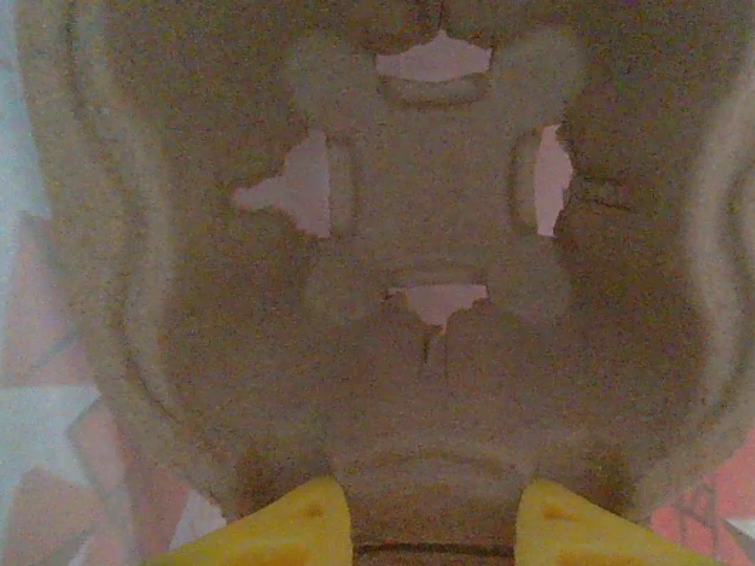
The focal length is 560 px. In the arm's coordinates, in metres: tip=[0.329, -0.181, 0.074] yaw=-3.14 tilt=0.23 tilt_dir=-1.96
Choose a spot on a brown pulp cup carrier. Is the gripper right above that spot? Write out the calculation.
Brown pulp cup carrier: at (427, 256)
Going straight down, the gripper lands at: (434, 515)
Gap right in the image ≈ 0.001 m
Gap up in the image ≈ 0.039 m
Image right, in the arm's axes = (cos(yaw), sin(yaw)) = (cos(-3.14), sin(-3.14)) = (-1.000, -0.002)
Image up, in the arm's axes = (-sin(yaw), cos(yaw)) = (0.002, -1.000)
Move = gap right × image right + gap up × image up = 0.001 × (-1.000, -0.002) + 0.039 × (0.002, -1.000) = (-0.001, -0.039) m
Goal = tip + move = (0.329, -0.181) + (-0.001, -0.039) = (0.328, -0.220) m
Distance to move = √((-0.001)² + (-0.039)²) = 0.039 m
Lined up (within 0.02 m)? 0.039 ≥ 0.02, so no
